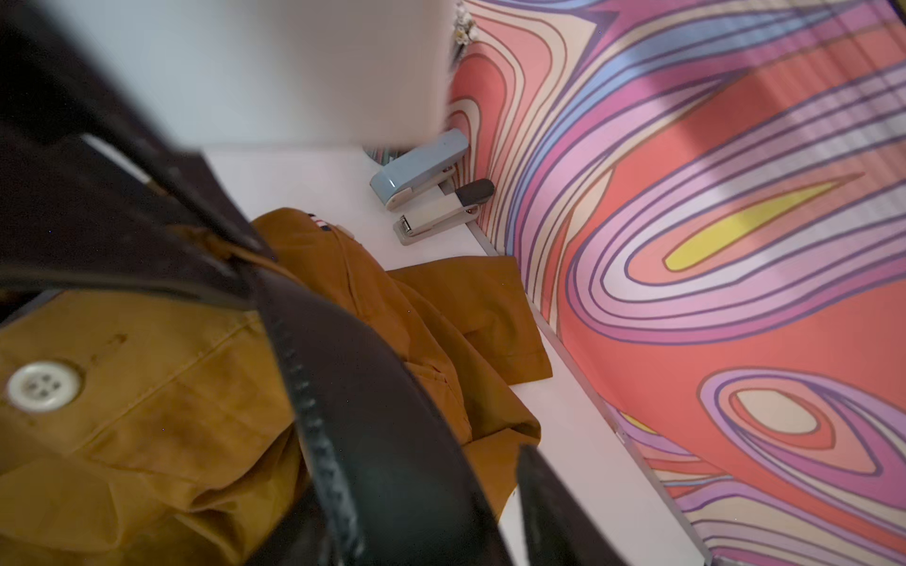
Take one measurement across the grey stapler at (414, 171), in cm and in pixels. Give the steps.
Actual span ≈ 15.1 cm
Edge pixels: (376, 193), (468, 143)
Apparent span = √((468 − 376)² + (193 − 143)²) = 105 px
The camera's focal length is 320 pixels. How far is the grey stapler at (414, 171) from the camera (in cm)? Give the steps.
Depth = focal length × actual span / apparent span = 320 × 15.1 / 105 = 46.0 cm
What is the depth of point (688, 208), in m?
0.34
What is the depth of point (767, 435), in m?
0.38
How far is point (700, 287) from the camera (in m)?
0.36
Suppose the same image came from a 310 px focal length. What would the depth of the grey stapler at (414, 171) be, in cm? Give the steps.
Depth = focal length × actual span / apparent span = 310 × 15.1 / 105 = 44.6 cm
